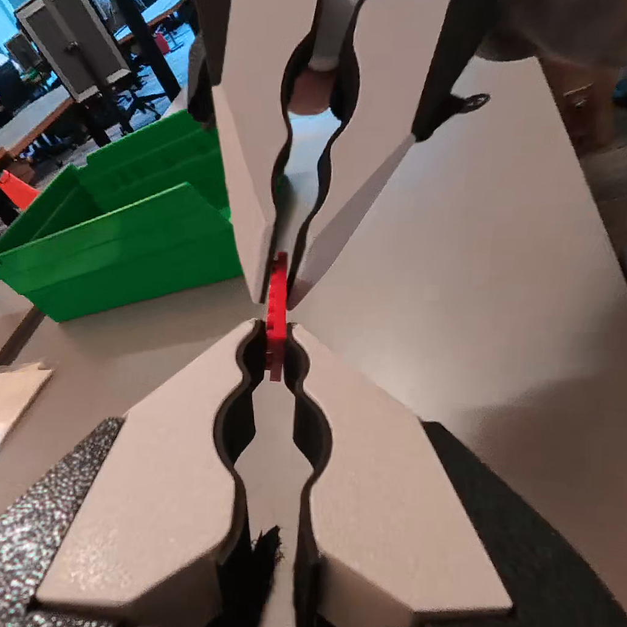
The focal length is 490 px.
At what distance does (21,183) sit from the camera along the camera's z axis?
3.89m

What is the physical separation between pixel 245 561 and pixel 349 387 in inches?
7.34

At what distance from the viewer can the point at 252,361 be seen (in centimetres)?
12.5

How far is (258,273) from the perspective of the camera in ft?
0.52

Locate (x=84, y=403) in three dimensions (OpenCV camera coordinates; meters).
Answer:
(-0.207, 0.083, 0.411)

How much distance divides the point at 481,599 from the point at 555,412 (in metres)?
0.21

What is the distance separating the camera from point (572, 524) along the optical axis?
207 millimetres

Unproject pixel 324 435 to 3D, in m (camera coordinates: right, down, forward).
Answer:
(0.002, 0.024, 0.092)

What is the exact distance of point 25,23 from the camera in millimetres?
1697

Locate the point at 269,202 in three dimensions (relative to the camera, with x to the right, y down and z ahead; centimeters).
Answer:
(-1.5, -3.2, 15.3)

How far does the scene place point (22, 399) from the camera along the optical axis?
45.3cm

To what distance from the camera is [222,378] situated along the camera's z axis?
10.5 cm

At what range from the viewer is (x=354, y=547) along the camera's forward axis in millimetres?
68

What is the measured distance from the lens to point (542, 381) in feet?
0.87
